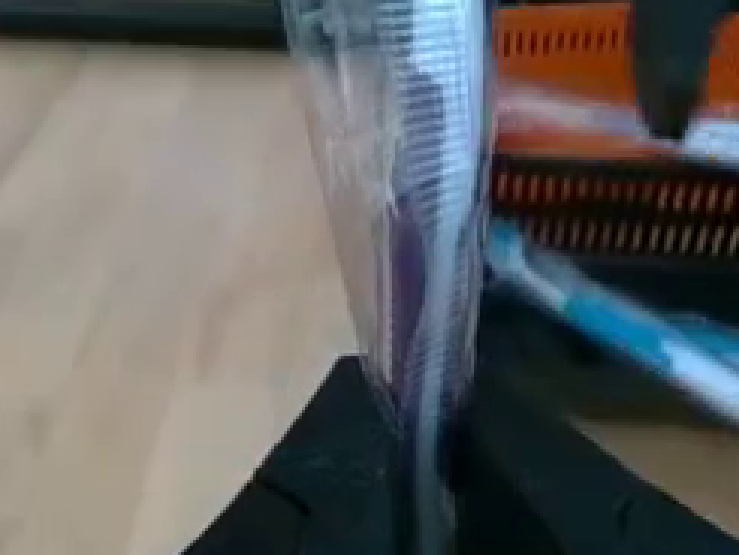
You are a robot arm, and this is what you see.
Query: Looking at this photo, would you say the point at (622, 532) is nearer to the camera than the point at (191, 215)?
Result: Yes.
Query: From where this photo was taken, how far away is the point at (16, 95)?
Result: Around 21.5 in.
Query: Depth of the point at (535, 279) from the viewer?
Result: Around 16.1 in.
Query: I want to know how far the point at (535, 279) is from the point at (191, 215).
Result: Around 6.9 in.
